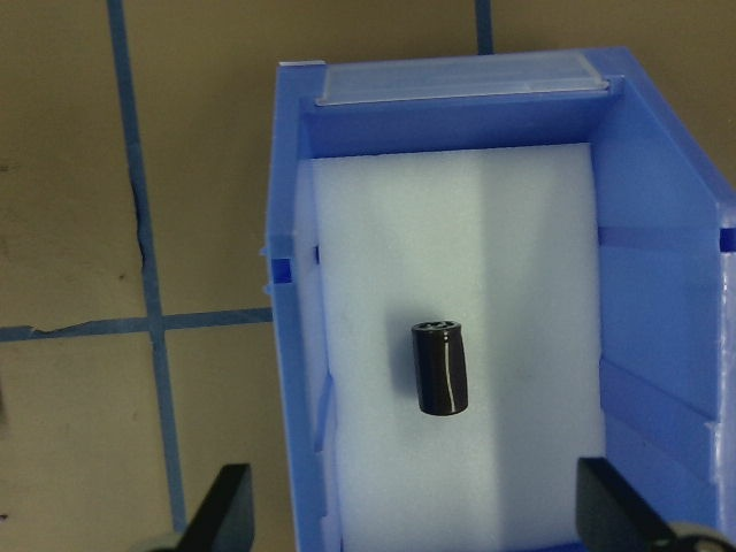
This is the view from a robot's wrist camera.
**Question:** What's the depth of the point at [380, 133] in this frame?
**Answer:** roughly 311 millimeters

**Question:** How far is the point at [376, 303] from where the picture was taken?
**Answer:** roughly 344 millimeters

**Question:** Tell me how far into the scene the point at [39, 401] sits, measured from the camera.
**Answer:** roughly 363 millimeters

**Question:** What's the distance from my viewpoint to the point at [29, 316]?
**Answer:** roughly 357 millimeters

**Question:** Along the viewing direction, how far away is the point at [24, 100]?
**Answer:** roughly 343 millimeters

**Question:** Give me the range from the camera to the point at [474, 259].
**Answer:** roughly 344 millimeters

